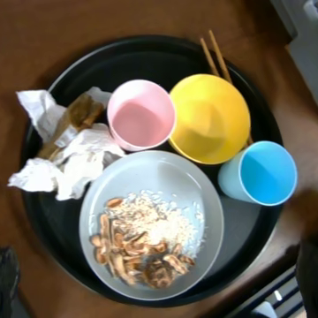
camera-to-yellow bowl at (210,118) distance = 423 mm
fingertip approach distance the crumpled white napkin at (67,163) = 219 mm
the pale grey round plate at (210,231) left or right of hand = right
the small blue cup at (257,173) left or right of hand = right
the small pink cup at (140,115) forward distance from tips along the gripper's axis = 288 mm
